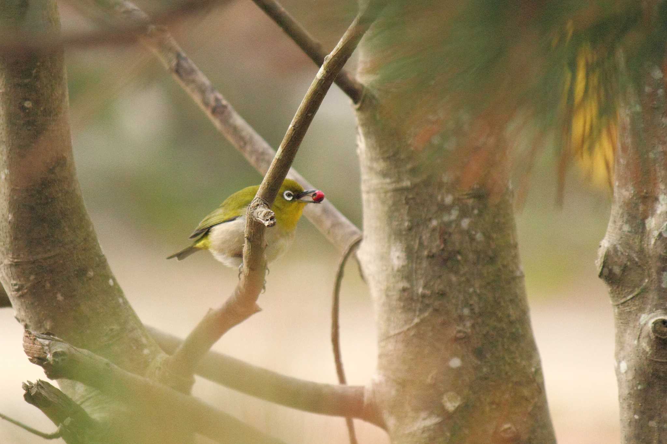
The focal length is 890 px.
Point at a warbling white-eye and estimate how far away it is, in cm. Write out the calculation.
Position in the image: (233, 224)
Endpoints: (167, 258), (323, 194)
Size in the image = √((323 − 167)² + (258 − 194)²) = 169 px
Actual size ≈ 10.8 cm
Depth = focal length × actual size / size in the image = 890 × 10.8 / 169 = 56.9 cm
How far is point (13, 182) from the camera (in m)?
0.416
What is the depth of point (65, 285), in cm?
42.8
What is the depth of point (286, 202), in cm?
55.7
